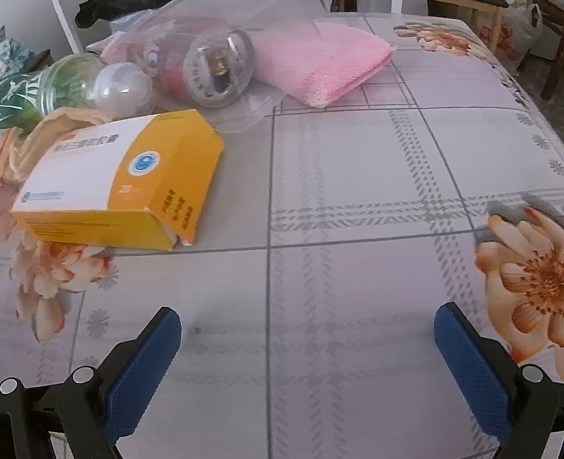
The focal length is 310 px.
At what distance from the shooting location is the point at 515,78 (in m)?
1.065

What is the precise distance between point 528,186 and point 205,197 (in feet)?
0.632

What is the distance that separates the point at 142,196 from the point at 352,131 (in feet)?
0.432

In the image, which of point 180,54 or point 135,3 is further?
point 135,3

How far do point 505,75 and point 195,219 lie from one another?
0.311 metres

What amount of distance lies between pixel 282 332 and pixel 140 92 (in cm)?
18.6

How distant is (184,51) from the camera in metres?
0.172

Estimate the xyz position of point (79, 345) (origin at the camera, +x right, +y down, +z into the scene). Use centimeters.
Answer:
(-10.7, 6.1, 13.2)

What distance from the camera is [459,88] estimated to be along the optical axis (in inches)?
8.23

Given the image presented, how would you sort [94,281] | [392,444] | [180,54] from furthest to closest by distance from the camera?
[180,54] → [94,281] → [392,444]

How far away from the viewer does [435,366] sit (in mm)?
108

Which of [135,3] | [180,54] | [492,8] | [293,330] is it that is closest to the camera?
[293,330]

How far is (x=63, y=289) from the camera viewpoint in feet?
0.498

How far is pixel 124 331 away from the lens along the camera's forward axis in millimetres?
134

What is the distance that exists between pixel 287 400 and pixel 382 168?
130mm

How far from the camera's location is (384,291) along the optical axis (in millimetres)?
130

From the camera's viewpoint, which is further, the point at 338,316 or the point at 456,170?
the point at 456,170

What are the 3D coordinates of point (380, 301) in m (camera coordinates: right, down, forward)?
(0.042, 0.031, 0.128)

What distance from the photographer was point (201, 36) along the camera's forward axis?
0.539 feet

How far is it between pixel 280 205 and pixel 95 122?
141mm

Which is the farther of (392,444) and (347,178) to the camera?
(347,178)

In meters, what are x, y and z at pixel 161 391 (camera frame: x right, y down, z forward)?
(-0.054, 0.070, 0.117)

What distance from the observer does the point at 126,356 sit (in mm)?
80
